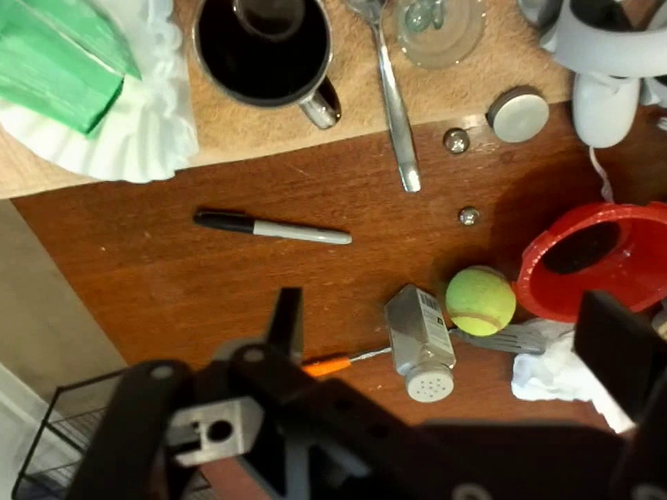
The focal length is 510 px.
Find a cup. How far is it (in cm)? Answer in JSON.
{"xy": [262, 47], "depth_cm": 33.7}
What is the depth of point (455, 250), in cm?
47.5
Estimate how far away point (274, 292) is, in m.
0.495
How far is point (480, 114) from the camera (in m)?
0.391
